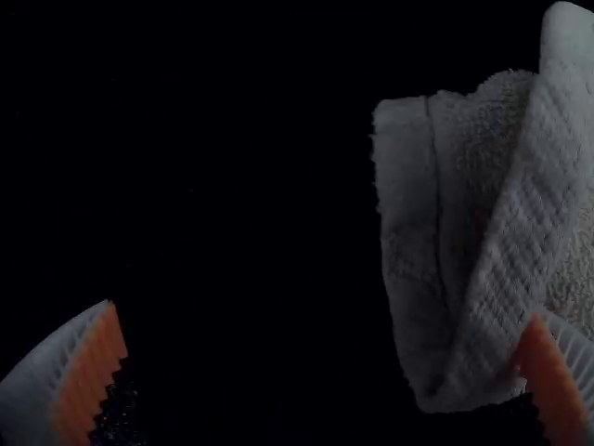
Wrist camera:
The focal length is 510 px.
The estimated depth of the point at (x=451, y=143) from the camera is 11.9 centimetres.
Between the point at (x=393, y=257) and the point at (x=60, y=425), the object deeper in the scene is the point at (x=393, y=257).
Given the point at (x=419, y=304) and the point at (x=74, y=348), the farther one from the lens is the point at (x=419, y=304).
